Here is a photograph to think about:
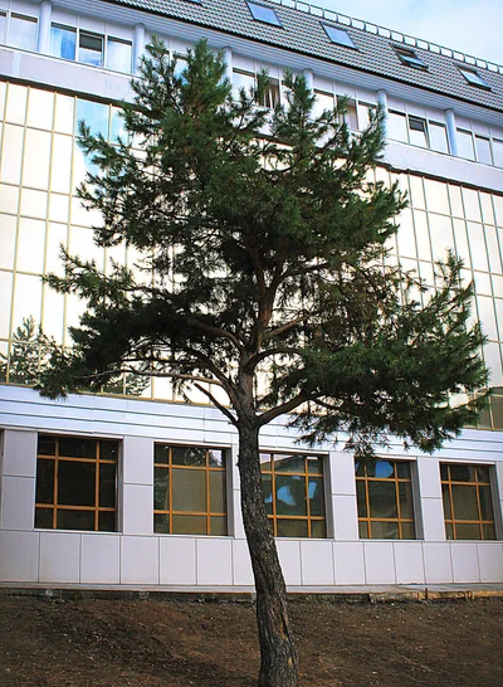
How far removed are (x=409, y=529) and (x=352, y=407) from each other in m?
12.6

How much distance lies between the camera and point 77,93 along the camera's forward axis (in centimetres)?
2231

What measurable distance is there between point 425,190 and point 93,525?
15.1 metres

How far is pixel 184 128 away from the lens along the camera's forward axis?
11563 millimetres

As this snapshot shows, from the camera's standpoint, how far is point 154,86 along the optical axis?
12699mm

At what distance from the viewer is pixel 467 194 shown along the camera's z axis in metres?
27.7

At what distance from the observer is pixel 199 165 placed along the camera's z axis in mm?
11826

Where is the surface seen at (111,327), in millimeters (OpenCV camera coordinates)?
(-2134, -240, 12556)

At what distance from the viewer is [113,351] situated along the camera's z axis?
41.4ft

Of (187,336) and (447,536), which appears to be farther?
(447,536)

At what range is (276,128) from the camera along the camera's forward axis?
499 inches

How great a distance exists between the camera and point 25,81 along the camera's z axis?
21.7 m

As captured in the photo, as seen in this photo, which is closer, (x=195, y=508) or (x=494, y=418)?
(x=195, y=508)

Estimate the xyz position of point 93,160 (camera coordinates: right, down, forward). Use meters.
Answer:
(-2.44, -2.83, 12.73)

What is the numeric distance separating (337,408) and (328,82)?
17258 millimetres

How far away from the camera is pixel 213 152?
1164 cm

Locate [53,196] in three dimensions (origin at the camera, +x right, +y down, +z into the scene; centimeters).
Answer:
(-514, -380, 2135)

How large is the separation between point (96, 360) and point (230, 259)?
2.62m

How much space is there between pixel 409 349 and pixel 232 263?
3236 millimetres

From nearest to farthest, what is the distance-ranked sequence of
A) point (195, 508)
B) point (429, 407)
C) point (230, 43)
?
1. point (429, 407)
2. point (195, 508)
3. point (230, 43)

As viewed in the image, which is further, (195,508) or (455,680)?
(195,508)

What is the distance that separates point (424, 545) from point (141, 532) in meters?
8.36

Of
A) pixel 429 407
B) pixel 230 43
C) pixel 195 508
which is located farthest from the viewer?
pixel 230 43
